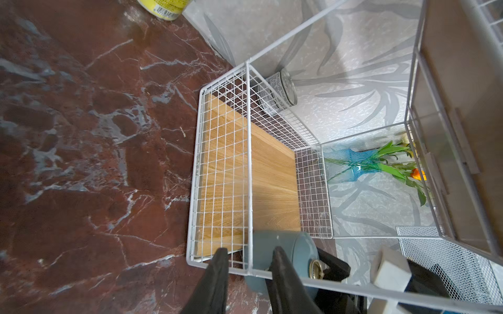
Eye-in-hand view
Q: tcp to the metal can at column 165, row 13 along the approach axis, how far
[mm] Leave out the unit.
A: 191
Q: How far laterally do the gripper fingers have to travel to be aligned with the metal can at column 165, row 13? [mm]
A: left: 99
Q: What's the end-effector-frame vertical offset between the gripper's line and the metal can at column 165, row 13? [mm]
A: up: 134
